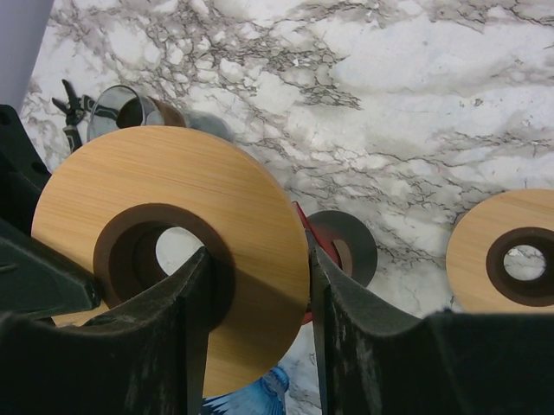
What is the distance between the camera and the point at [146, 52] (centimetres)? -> 46.2 centimetres
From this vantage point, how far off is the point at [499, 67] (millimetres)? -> 291 millimetres
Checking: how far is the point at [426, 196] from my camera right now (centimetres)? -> 31.4 centimetres
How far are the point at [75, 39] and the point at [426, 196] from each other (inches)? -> 22.2 inches
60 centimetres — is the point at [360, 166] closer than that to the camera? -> yes
